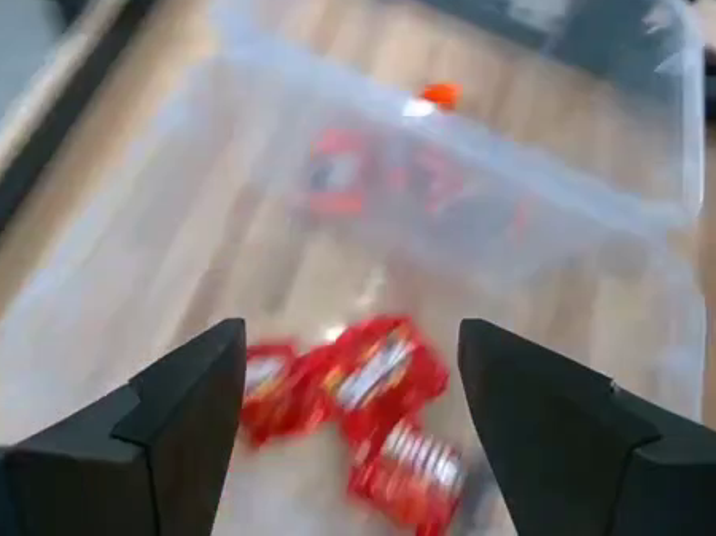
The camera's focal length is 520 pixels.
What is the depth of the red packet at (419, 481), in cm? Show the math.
True size ≈ 6.1 cm
Edges: (370, 448), (456, 505)
Apparent size = √((456 - 370)² + (505 - 448)²) = 103 px
Depth = focal length · true size / apparent size = 520 · 6.1 / 103 = 30.8 cm
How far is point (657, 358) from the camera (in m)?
0.39
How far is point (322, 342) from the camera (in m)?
0.34
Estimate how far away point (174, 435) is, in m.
0.06
